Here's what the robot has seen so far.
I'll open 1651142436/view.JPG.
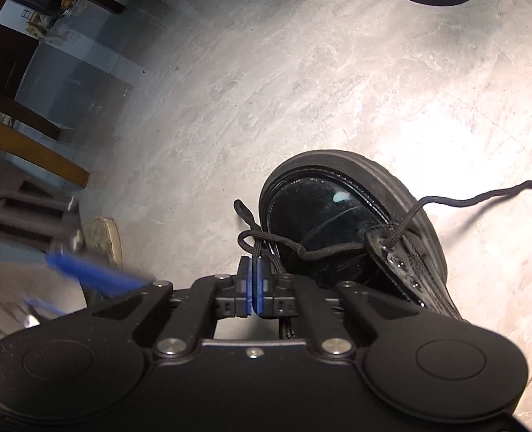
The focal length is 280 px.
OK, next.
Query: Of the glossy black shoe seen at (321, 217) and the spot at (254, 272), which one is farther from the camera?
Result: the glossy black shoe seen at (321, 217)
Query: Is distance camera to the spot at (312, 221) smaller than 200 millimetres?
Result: yes
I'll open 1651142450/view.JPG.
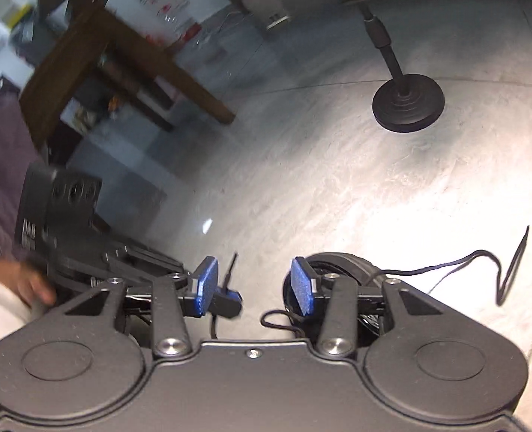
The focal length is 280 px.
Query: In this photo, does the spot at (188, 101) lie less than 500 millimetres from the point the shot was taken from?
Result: no
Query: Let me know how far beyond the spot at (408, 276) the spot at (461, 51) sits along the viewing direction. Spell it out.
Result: fifty-six millimetres
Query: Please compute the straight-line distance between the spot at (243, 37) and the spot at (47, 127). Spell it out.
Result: eight hundred fifty-four millimetres
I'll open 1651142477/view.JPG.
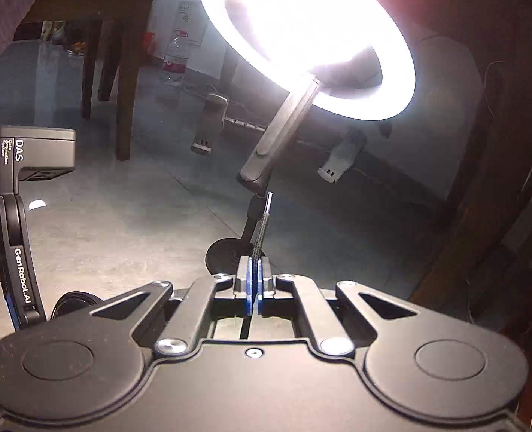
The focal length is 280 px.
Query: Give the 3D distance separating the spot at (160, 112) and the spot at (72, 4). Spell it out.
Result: seven hundred nineteen millimetres
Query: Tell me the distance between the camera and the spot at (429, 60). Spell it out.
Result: seven hundred eighty-one millimetres
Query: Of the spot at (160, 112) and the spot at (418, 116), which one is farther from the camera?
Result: the spot at (160, 112)
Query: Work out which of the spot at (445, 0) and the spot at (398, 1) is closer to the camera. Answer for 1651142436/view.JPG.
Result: the spot at (445, 0)
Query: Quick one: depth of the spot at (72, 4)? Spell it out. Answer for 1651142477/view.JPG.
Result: three hundred thirty-two millimetres
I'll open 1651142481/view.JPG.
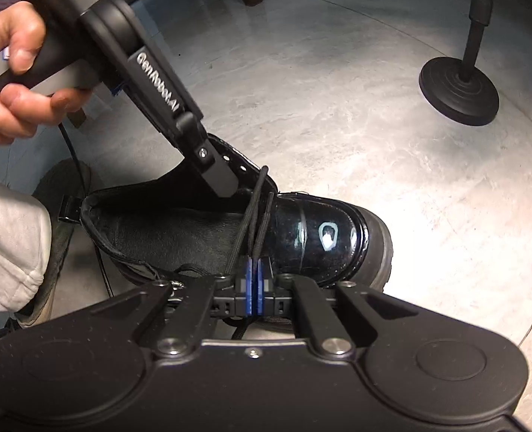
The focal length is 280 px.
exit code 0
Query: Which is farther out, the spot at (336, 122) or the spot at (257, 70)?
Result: the spot at (257, 70)
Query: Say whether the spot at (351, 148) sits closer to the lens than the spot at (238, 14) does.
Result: yes
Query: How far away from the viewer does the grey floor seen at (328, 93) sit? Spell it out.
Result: three hundred eighteen millimetres
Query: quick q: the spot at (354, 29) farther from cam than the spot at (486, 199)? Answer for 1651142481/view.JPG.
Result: yes
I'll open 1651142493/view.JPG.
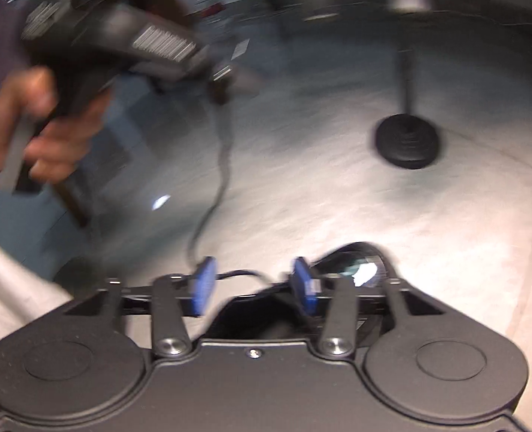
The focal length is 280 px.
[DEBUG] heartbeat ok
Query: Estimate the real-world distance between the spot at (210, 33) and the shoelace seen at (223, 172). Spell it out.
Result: one thousand one hundred fifty-four millimetres
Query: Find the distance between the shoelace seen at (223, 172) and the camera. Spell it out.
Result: four hundred fifty-nine millimetres
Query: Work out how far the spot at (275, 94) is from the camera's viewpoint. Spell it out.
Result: five hundred sixty-nine millimetres
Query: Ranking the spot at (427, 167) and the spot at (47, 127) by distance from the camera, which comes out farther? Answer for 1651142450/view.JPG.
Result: the spot at (47, 127)
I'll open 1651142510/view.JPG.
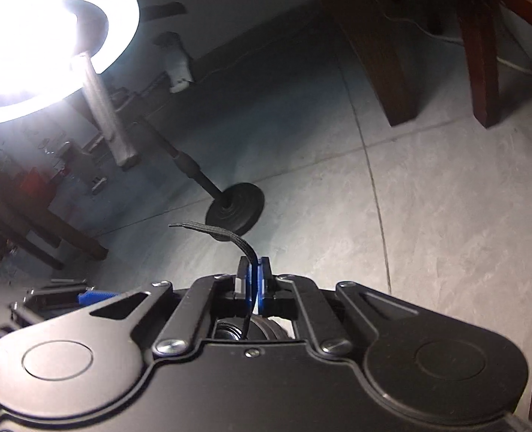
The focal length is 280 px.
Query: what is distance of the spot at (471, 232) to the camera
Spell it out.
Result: two hundred forty-seven millimetres
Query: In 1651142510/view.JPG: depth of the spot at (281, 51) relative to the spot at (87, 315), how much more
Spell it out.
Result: seven hundred seventy-six millimetres
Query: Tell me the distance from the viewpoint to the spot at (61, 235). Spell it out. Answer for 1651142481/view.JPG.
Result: three hundred forty-seven millimetres
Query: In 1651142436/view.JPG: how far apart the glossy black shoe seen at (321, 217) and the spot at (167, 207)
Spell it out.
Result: two hundred twenty-one millimetres
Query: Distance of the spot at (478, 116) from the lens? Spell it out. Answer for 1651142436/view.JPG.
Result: one hundred sixty-two millimetres
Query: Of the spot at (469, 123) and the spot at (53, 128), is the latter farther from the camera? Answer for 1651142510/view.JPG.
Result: yes
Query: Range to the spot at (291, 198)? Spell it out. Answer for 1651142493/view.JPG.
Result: three hundred seventy-eight millimetres
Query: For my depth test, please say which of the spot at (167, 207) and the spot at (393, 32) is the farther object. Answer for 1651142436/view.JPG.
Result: the spot at (167, 207)
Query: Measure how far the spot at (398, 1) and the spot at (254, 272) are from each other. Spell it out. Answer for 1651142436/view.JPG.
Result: two hundred eighty-nine millimetres
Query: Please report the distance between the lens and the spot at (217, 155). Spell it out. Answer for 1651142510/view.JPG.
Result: six hundred twenty-six millimetres
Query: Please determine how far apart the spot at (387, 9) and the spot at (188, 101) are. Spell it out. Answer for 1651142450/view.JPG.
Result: seven hundred fifty-three millimetres
